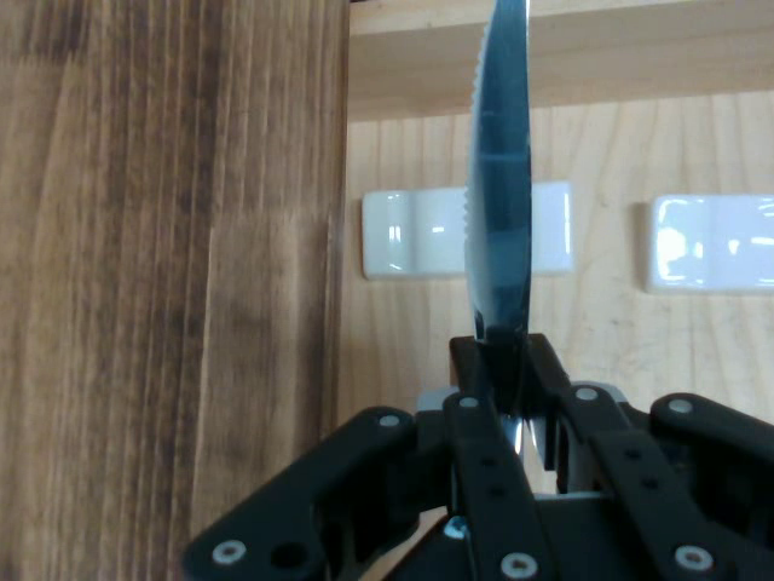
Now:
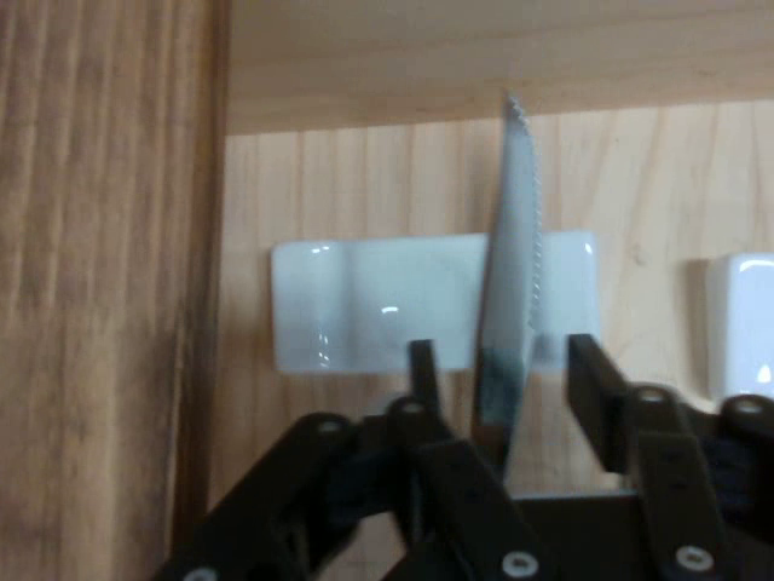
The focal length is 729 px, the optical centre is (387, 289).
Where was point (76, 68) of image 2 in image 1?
[270, 82]
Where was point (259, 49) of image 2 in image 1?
[360, 68]
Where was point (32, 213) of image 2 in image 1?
[248, 161]
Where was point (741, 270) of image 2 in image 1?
[662, 206]
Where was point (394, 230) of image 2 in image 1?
[441, 186]
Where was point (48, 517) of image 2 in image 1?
[263, 315]
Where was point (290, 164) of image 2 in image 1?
[372, 142]
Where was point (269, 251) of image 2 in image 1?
[359, 199]
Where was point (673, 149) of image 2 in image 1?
[627, 130]
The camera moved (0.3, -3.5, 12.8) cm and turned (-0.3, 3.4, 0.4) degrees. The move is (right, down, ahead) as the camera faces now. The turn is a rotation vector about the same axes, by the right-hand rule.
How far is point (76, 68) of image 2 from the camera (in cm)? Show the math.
Match in image 1: (270, 82)
Lens distortion: small
With the camera's turn undone = (270, 82) rotated by (0.3, -3.4, -0.4) degrees = (223, 76)
Disparity in x = 223 - 76 = 147 px
Pixels from centre = 223 - 387 = -164 px
Depth = (focal length · move right - pixels from centre · move ahead) / disparity = (729 · 0.3 - (-164) · 12.8) / 147 = (218.7 - (-2099.2)) / 147 = 2317.9 / 147 = 15.8 cm
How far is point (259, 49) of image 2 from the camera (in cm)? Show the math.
Match in image 1: (360, 68)
Lens distortion: small
With the camera's turn undone = (360, 68) rotated by (0.3, -3.4, -0.4) degrees = (315, 63)
Disparity in x = 315 - 259 = 56 px
Pixels from centre = 315 - 387 = -72 px
Depth = (focal length · move right - pixels from centre · move ahead) / disparity = (729 · 0.3 - (-72) · 12.8) / 56 = (218.7 - (-921.6)) / 56 = 1140.3 / 56 = 20.4 cm
